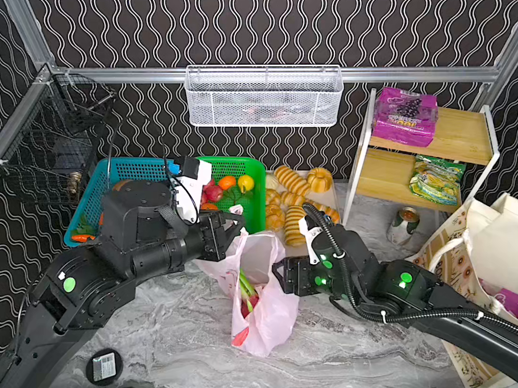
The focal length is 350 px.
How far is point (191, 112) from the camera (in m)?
0.91
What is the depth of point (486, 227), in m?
0.81
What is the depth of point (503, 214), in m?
0.77
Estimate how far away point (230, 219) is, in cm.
53.5
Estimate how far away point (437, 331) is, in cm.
46.7
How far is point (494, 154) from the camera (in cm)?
79.2
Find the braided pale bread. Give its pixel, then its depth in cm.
(273, 198), 113.1 cm
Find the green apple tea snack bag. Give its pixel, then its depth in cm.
(437, 180), 97.4 cm
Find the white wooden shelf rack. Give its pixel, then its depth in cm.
(465, 137), 87.1 cm
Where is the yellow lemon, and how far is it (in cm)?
(245, 183), 115.9 cm
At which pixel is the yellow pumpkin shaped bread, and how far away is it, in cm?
(320, 180), 118.1 cm
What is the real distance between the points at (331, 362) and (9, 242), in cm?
80.0
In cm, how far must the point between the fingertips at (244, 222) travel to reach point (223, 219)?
9.3
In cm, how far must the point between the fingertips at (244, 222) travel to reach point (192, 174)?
12.2
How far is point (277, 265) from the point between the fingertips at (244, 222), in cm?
13.8
